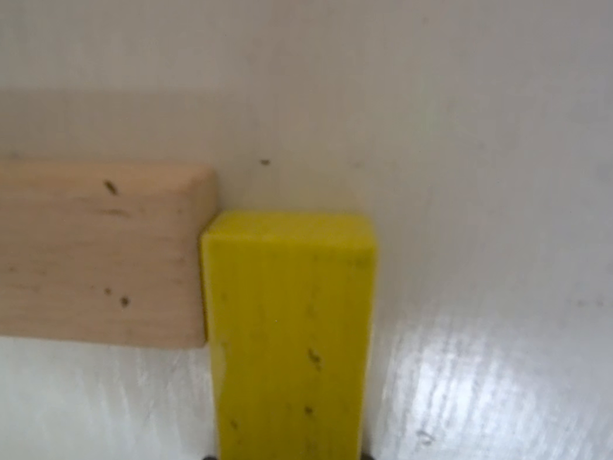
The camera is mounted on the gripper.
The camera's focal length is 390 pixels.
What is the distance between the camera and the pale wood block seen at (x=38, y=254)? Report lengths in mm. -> 63 mm
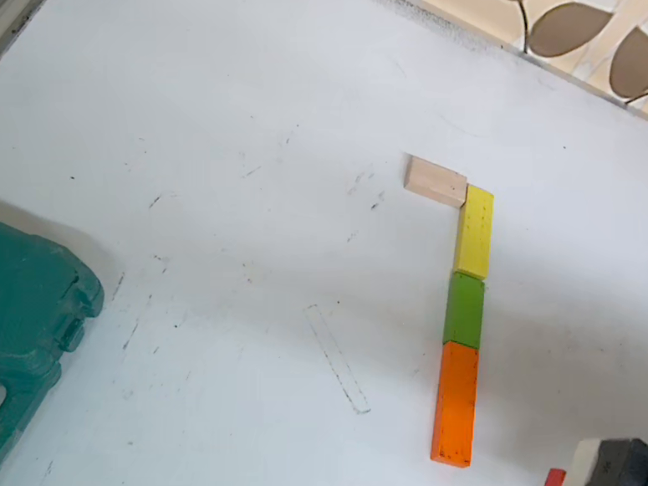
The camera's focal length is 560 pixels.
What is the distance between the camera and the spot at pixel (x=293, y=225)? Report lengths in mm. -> 481 mm
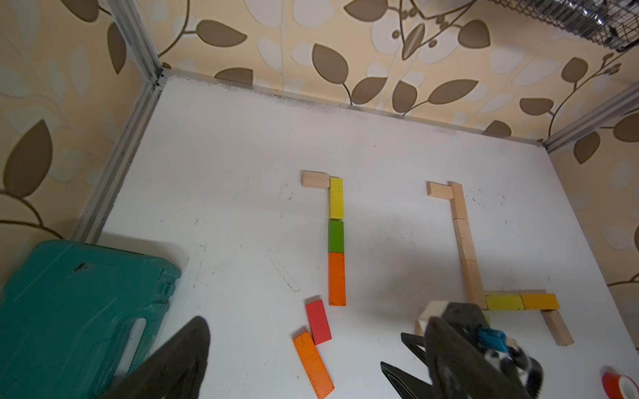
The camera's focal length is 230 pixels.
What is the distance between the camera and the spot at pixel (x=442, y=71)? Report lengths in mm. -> 555 mm
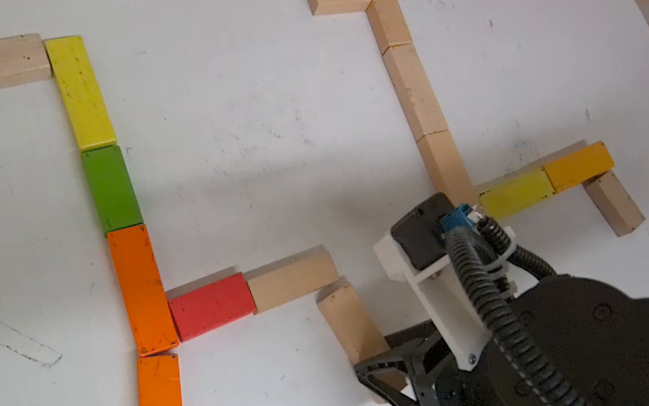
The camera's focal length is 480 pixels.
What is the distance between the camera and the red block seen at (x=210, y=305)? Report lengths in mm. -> 332 mm
